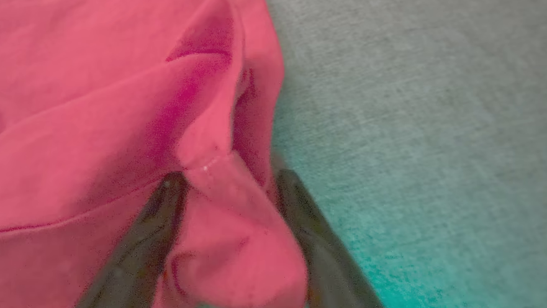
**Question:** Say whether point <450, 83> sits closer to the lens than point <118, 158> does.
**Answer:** No.

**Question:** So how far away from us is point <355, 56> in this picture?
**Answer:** 120 mm.

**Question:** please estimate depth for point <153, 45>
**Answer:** 118 mm.

